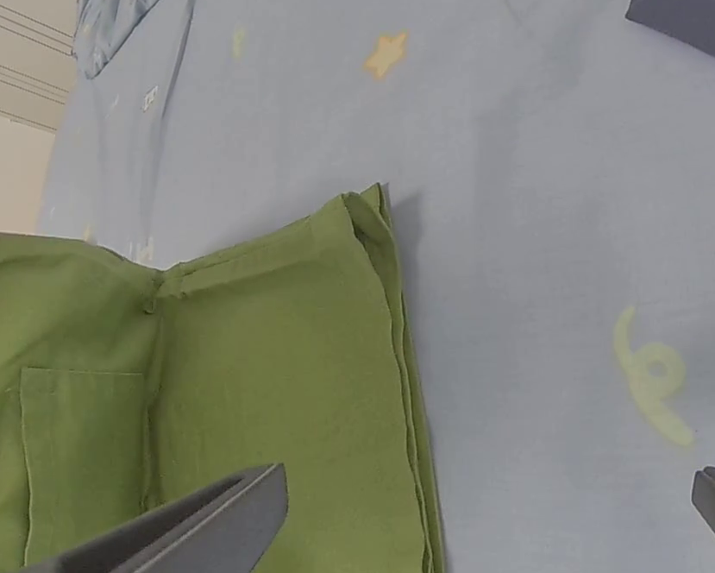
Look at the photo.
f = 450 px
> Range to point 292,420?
About 25.2 centimeters.
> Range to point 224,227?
About 34.7 centimeters.
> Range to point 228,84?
About 39.6 centimeters.
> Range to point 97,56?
About 88.6 centimeters.
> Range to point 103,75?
About 88.1 centimeters.
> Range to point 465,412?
About 18.2 centimeters.
